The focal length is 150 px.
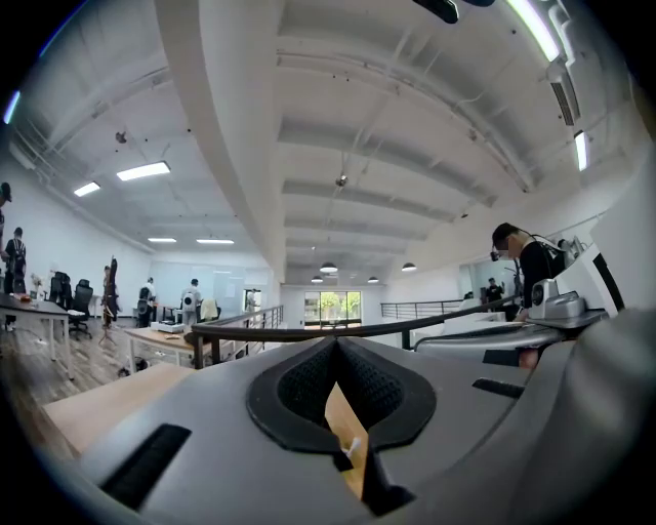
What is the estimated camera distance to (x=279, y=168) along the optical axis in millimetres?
2968

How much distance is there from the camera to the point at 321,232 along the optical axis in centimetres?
560.8

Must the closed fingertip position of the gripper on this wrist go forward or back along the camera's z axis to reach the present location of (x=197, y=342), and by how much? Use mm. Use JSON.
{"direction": "forward", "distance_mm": 681}

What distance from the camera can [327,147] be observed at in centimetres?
229.9

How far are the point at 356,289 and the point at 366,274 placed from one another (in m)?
0.911

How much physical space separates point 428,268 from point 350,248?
11.030 ft

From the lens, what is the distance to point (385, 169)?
3.036 m

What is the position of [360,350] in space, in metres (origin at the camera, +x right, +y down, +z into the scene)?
(0.017, 0.056, 0.088)

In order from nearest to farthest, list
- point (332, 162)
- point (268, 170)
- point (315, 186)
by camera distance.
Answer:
point (268, 170) < point (332, 162) < point (315, 186)

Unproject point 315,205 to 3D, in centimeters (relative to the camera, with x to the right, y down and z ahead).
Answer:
(-51.6, -160.8, 435.8)

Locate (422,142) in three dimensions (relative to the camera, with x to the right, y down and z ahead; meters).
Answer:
(1.654, -2.191, 2.208)

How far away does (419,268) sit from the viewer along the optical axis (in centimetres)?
608.1

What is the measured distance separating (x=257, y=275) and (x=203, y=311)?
3.171 metres

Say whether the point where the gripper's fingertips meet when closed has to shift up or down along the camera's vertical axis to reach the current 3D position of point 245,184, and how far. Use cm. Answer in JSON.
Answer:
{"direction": "up", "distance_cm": 81.6}

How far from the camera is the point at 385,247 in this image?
22.225ft

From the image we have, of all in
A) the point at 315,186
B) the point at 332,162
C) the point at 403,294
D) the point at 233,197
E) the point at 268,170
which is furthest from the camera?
the point at 403,294

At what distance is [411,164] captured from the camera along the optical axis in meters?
2.700

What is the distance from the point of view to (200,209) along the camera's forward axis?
3838mm

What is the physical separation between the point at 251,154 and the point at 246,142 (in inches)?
7.98

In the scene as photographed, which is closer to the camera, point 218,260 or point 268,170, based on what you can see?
point 268,170

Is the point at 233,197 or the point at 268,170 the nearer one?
the point at 233,197

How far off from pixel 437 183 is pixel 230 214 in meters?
6.055

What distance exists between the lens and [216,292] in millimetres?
4609

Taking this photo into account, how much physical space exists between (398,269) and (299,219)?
16.517 feet

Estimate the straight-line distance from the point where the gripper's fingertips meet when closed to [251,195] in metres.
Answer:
1.921

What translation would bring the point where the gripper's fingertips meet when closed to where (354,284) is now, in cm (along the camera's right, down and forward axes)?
(100.3, 108.4, 717.8)

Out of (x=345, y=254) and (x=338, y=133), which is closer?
(x=338, y=133)
